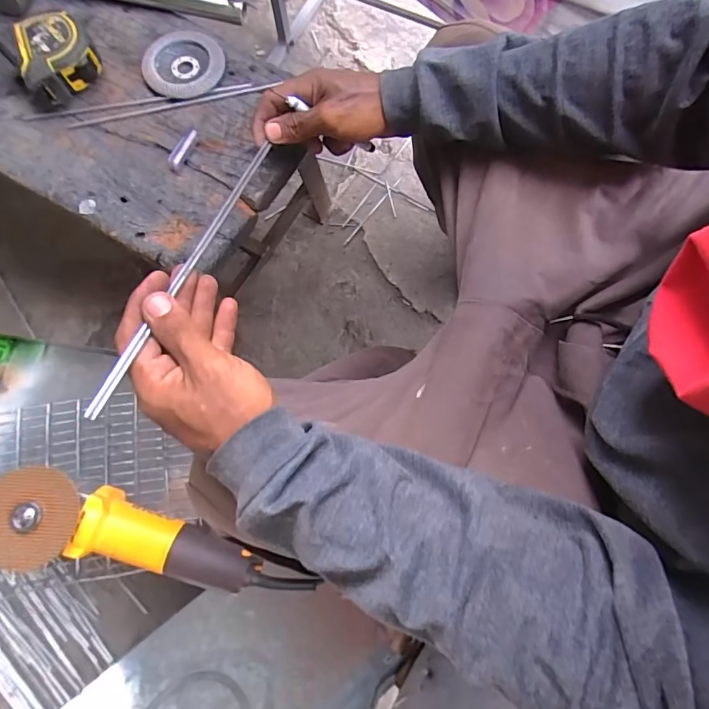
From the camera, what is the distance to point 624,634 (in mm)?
225

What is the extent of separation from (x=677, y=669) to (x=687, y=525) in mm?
73

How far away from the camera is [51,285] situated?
84.5 cm

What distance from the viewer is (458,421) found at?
0.345 metres

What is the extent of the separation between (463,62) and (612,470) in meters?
0.319

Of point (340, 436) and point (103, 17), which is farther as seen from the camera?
point (103, 17)

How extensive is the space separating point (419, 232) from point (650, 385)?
0.591m

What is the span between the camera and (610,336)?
395 mm

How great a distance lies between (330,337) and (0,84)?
0.543m

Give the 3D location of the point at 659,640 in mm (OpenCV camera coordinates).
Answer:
(133, 122, 213)

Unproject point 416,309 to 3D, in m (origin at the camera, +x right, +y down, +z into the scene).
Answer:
(0.114, -0.086, 0.832)

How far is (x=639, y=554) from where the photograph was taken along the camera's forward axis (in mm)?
266

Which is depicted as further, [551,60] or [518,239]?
[518,239]

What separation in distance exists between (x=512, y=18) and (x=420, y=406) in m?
0.714

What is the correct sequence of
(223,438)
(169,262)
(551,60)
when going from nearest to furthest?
1. (223,438)
2. (551,60)
3. (169,262)

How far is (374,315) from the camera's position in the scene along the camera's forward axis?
831 mm

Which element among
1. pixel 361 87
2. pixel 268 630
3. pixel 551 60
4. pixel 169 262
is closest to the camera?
pixel 551 60

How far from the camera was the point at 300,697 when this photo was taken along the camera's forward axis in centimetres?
65.5

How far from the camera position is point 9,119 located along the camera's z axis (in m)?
0.449

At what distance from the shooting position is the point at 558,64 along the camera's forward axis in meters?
0.312

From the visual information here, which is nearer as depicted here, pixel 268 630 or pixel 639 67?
pixel 639 67

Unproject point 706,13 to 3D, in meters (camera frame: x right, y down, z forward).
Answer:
(0.221, -0.214, 0.259)

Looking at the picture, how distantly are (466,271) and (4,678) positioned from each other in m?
0.884
